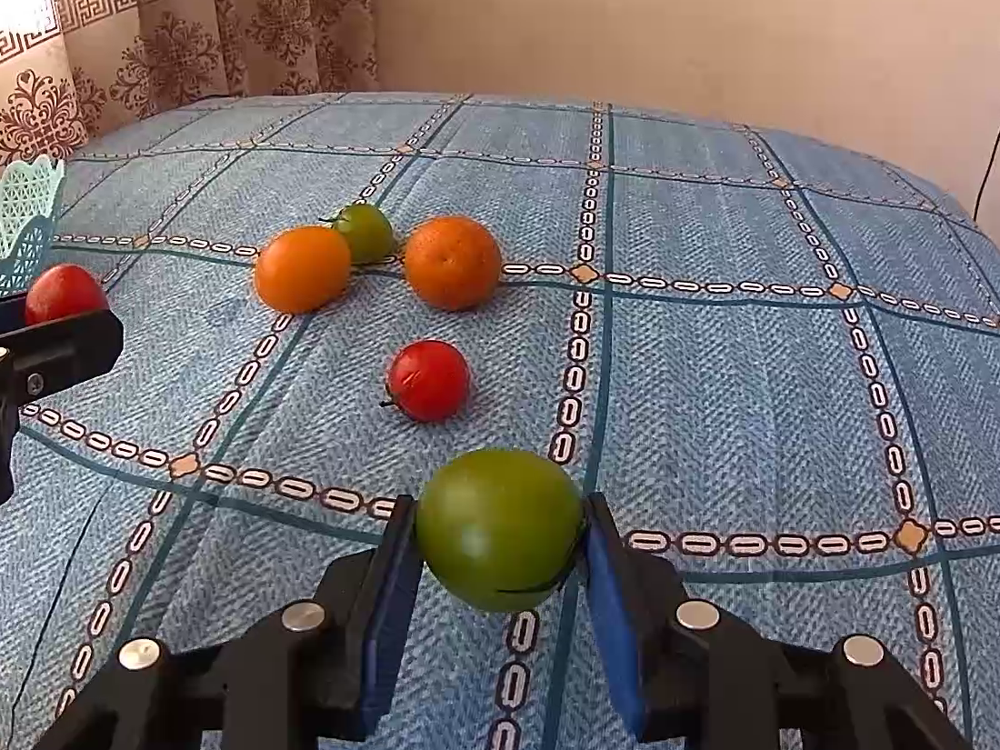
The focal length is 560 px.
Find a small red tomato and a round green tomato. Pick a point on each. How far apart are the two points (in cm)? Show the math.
Small red tomato: pixel (429, 379), depth: about 18.2 cm
Round green tomato: pixel (497, 526), depth: about 10.0 cm
Gap in the image plane: about 3.4 cm
Depth gap = 18.2 - 10.0 = 8.2 cm
Distance = sqrt(gap in the image plane^2 + depth gap^2) = sqrt(3.4^2 + 8.2^2) = 8.9 cm
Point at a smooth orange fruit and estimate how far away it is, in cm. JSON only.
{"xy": [304, 268], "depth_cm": 22.0}
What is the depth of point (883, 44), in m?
0.84
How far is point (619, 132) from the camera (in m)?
0.40
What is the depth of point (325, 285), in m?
0.23
